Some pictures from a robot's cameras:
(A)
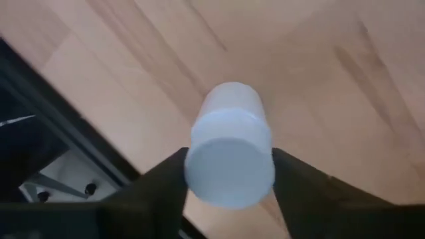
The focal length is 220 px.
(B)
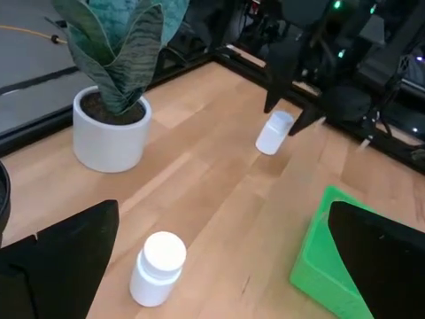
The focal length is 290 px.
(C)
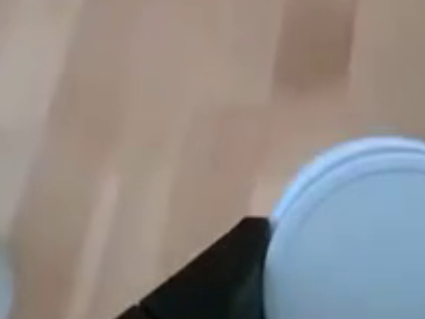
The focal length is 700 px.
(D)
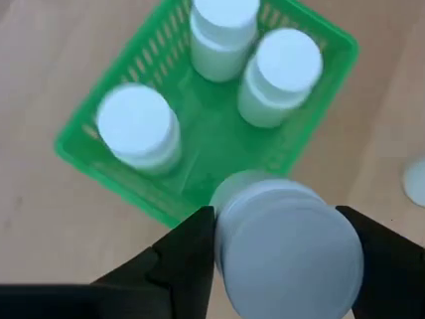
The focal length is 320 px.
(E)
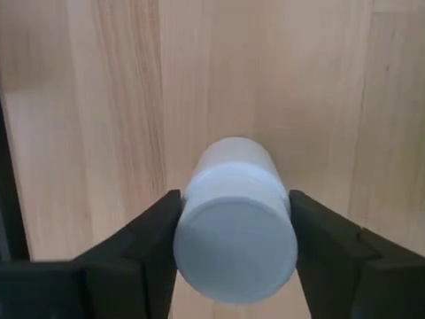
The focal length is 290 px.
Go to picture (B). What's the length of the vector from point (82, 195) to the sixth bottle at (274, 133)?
About 318 mm.

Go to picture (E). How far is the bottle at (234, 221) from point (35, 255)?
About 164 mm.

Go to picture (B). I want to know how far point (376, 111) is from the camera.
About 699 mm.

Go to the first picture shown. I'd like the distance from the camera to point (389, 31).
About 118 mm.

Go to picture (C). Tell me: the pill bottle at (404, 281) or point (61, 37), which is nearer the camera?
The pill bottle at (404, 281).

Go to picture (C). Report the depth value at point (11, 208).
About 444 mm.

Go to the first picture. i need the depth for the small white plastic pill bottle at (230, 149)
About 82 mm.

